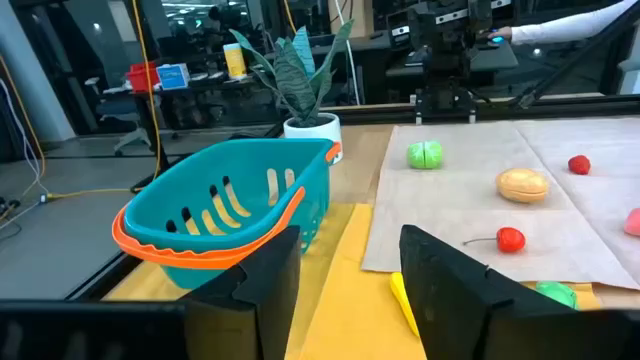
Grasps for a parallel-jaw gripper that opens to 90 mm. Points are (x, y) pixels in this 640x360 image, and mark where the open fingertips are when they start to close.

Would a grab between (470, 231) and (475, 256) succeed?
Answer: No

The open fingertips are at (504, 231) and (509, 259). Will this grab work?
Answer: Yes

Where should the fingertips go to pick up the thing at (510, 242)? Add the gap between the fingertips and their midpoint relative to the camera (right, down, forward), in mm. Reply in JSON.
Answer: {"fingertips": [[484, 239], [537, 250]], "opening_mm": 46, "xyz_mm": [184, 61, 315]}

